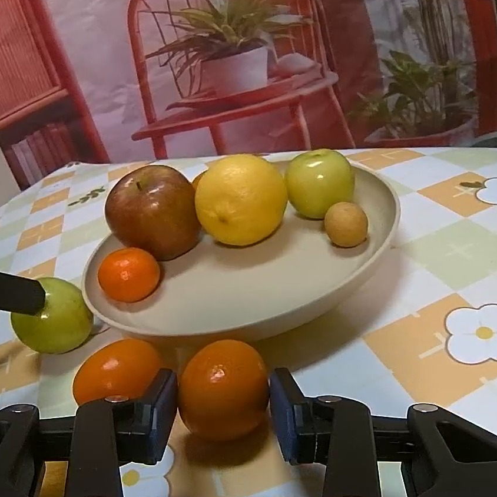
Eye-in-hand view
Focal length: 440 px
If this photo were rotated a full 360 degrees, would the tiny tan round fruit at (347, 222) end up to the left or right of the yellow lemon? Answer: right
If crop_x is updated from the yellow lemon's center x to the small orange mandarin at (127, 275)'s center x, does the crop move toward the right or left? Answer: left
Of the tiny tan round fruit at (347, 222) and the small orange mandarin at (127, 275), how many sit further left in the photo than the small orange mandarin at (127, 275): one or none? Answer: none
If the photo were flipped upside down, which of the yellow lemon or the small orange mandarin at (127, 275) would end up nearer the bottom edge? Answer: the yellow lemon
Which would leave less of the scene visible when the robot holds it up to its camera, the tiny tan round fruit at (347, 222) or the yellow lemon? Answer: the yellow lemon
